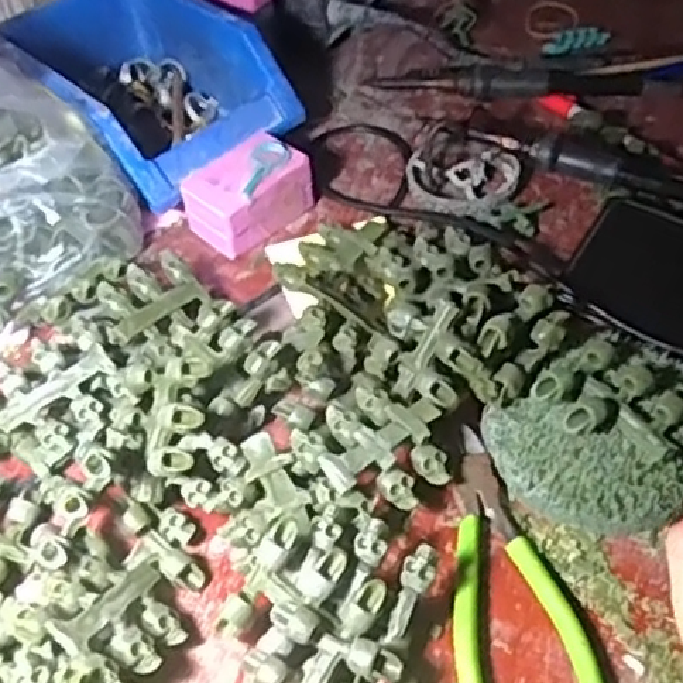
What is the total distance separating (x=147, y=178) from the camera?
0.50 m

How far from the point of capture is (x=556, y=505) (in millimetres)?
378

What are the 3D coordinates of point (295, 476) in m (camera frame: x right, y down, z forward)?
(-0.020, 0.060, 0.387)

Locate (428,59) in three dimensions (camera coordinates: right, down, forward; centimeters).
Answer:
(6.4, -20.7, 63.2)

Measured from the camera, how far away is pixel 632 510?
1.214 ft

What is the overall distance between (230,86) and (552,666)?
42.6 centimetres

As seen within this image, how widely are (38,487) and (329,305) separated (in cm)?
16.3

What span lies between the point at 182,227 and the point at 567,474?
283 millimetres

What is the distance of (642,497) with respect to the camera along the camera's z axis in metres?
0.37

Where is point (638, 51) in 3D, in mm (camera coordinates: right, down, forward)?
(214, -209, 615)

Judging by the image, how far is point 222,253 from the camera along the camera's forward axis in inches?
20.33

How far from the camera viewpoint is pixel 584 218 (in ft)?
1.68

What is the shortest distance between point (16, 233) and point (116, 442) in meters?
0.16

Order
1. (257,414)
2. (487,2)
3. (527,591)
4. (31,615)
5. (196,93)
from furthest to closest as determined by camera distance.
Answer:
(487,2) → (196,93) → (257,414) → (527,591) → (31,615)

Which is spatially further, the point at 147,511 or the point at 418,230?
the point at 418,230

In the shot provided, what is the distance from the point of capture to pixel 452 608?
0.36 meters

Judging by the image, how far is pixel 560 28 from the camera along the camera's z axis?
643 mm

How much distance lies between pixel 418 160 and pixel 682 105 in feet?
0.61

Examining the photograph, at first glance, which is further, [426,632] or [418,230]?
[418,230]

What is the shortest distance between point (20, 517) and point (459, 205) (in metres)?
0.30

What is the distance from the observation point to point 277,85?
0.55 meters

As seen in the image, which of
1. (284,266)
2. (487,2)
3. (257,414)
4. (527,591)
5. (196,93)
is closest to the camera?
(527,591)
